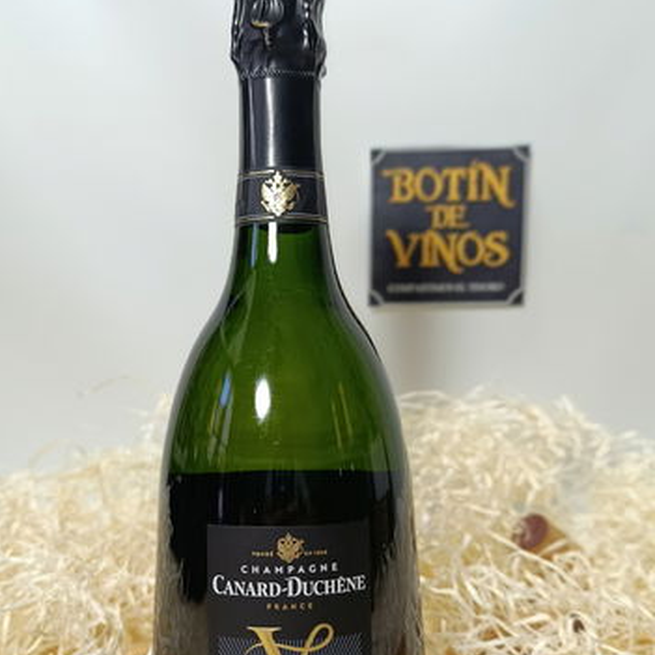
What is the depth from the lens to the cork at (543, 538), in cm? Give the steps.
Edges: (521, 518), (563, 553)
Real span across the line of sight ~ 3.4 cm
Span in pixels = sqrt((563 - 521)**2 + (553 - 518)**2) = 55 px
Focal length ~ 660 px
Depth = focal length * real span / span in pixels = 660 * 3.4 / 55 = 40.8 cm
